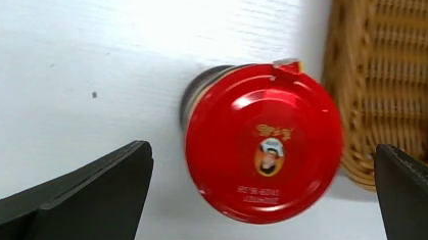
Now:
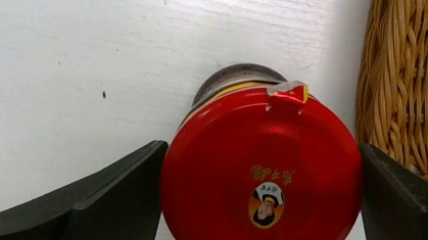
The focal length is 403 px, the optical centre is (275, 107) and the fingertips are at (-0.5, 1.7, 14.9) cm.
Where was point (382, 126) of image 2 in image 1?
[345, 115]
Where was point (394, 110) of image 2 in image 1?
[355, 99]
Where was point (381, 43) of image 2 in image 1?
[341, 45]
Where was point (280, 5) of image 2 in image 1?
[253, 16]
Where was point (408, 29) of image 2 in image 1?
[363, 31]
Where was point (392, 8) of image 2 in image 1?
[349, 16]
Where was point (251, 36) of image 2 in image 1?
[229, 42]
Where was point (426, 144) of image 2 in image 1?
[379, 135]
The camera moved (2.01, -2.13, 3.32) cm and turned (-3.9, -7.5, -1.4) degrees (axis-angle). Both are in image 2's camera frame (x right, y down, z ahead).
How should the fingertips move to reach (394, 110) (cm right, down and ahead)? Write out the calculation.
Same point in image 1: (355, 99)
Lens distortion: small
Corrected for the turn = (355, 99) rotated by (3.9, 7.5, 1.4) degrees = (413, 73)
Shift in y = 73 - 110 = -37 px
Pixels from centre = 73 - 107 = -34 px
Depth = (focal length × move down - pixels from centre × move ahead) / shift = (403 × (-2.13) - (-34) × 3.32) / (-37) = (-858.39 - (-112.88)) / (-37) = -745.51 / (-37) = 20.1 cm
Right of the camera = (x - centre x) × depth / focal length = (394 - 275) × 20.1 / 403 = 5.9 cm
Down from the camera = (y - centre y) × depth / focal length = (110 - 107) × 20.1 / 403 = 0.1 cm
Offset = (right, down, depth) - fingertips = (5.9, 0.1, 20.1) - (-0.5, 1.7, 14.9) = (6.4, -1.6, 5.2) cm
Between the fingers? no
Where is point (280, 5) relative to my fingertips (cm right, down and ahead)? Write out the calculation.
Same point in image 1: (253, 16)
Lens distortion: small
Corrected for the turn = (253, 16) rotated by (3.9, 7.5, 1.4) degrees = (309, -13)
Shift in x = 309 - 280 = 29 px
Pixels from centre = 309 - 275 = 34 px
Depth = (focal length × move right - pixels from centre × move ahead) / shift = (403 × 2.01 - 34 × 3.32) / 29 = (810.03 - 112.88) / 29 = 697.15 / 29 = 24.0 cm
Right of the camera = (x - centre x) × depth / focal length = (280 - 275) × 24.0 / 403 = 0.3 cm
Down from the camera = (y - centre y) × depth / focal length = (5 - 107) × 24.0 / 403 = -6.1 cm
Offset = (right, down, depth) - fingertips = (0.3, -6.1, 24.0) - (-0.5, 1.7, 14.9) = (0.8, -7.8, 9.1) cm
Between the fingers? no
